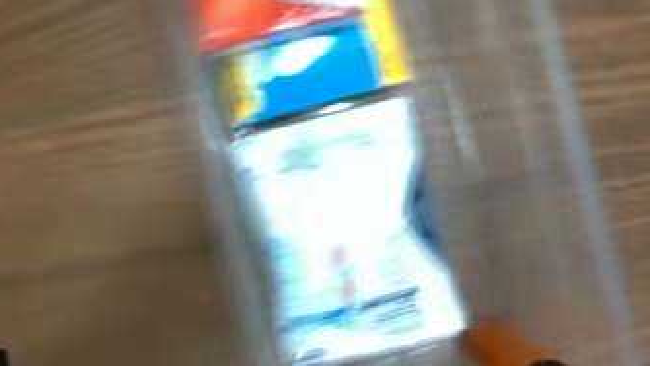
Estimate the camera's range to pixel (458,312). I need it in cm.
About 29.8 centimetres from the camera.
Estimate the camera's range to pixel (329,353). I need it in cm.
About 29.4 centimetres from the camera.
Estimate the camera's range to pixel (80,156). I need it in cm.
About 32.5 centimetres from the camera.
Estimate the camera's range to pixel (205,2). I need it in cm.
About 26.4 centimetres from the camera.
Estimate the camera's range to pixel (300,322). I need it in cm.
About 29.2 centimetres from the camera.
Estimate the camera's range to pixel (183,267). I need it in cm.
About 33.0 centimetres from the camera.
